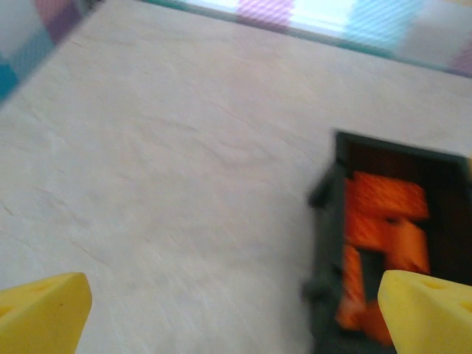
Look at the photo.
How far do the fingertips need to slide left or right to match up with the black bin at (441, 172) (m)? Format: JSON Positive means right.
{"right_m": 0.189}
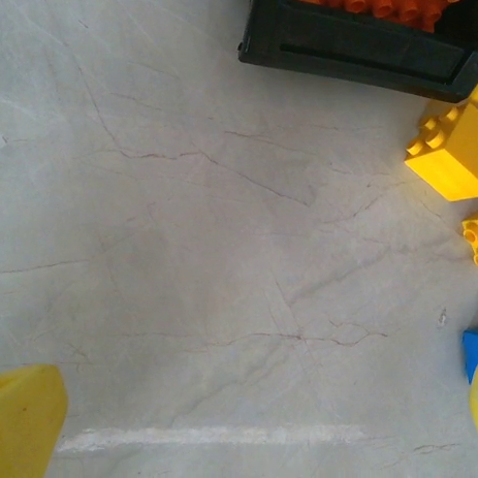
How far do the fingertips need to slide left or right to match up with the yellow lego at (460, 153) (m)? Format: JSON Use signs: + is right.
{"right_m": 0.098}
